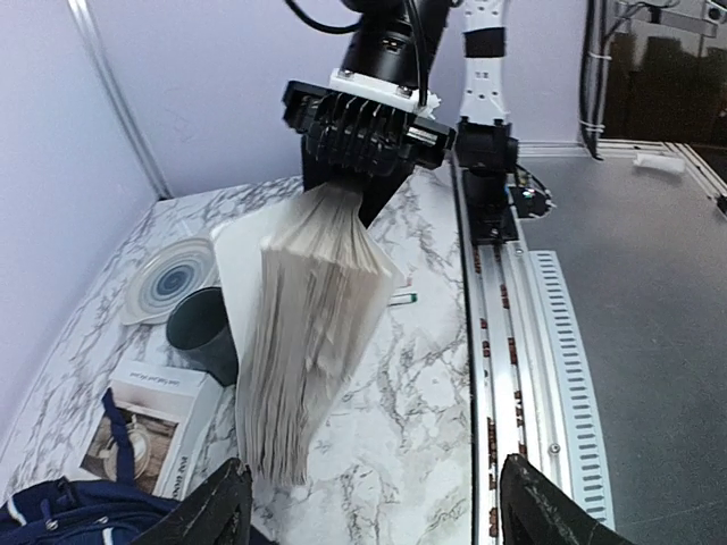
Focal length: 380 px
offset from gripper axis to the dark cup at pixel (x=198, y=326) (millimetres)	208 left and 140 down
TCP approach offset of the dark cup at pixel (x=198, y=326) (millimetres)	301
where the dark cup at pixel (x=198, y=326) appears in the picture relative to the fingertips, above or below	above
